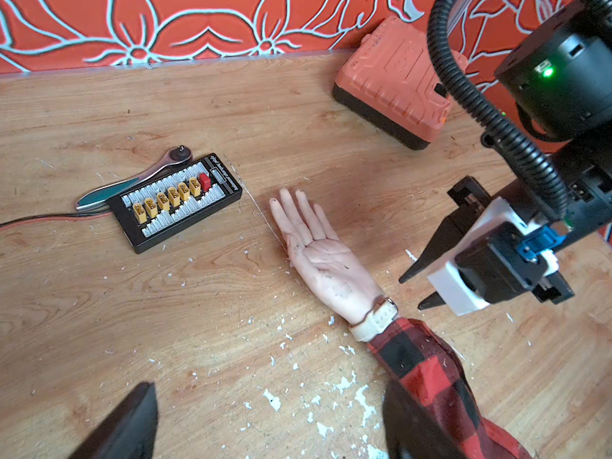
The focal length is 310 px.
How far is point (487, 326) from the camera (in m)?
0.394
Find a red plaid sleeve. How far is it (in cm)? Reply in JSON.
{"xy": [416, 355], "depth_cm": 30.2}
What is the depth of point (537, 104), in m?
0.201
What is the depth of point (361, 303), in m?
0.322
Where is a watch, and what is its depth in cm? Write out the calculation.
Position in the image: (384, 312)
Endpoints: (356, 339), (394, 303)
Size in pixels = sqrt((394 - 356)^2 + (339 - 303)^2) = 52 px
True size: about 5.2 cm
Distance from the camera = focal length * true size / size in pixels = 310 * 5.2 / 52 = 31.0 cm
